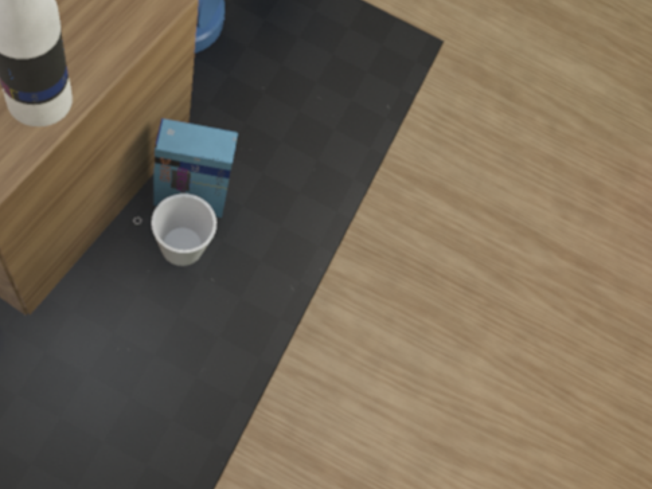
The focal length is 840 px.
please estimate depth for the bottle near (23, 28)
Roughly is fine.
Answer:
65 cm
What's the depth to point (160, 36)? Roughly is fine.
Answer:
84 cm
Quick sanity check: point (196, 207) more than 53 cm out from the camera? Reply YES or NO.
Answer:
YES
